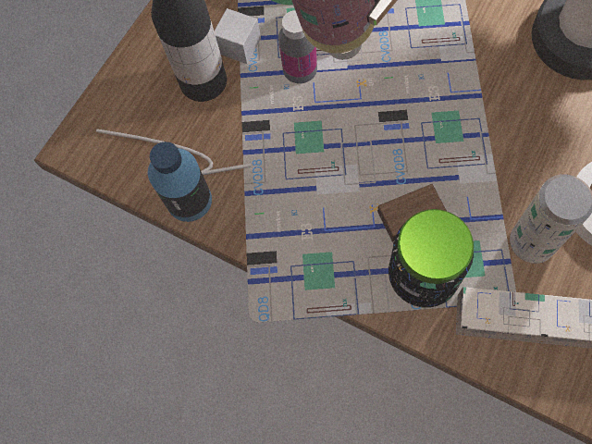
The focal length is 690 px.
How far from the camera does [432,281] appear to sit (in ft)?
2.187

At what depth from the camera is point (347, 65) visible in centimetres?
87.3

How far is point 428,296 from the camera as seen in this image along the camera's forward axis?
0.708 metres

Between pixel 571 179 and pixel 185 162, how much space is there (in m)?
0.388

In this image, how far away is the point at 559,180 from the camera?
2.164 feet

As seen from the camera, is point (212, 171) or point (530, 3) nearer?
point (212, 171)

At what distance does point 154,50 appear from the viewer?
35.38 inches

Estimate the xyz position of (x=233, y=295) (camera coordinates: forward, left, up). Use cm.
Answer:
(143.3, 12.8, -15.1)

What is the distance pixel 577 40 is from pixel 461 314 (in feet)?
1.212

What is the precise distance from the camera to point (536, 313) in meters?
0.712

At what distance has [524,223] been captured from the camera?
712 millimetres

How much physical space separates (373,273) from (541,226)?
0.194 metres

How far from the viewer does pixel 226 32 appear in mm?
851

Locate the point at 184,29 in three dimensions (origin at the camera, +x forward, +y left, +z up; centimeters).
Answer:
(73.5, 11.7, 20.2)

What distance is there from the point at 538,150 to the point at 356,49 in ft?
1.192
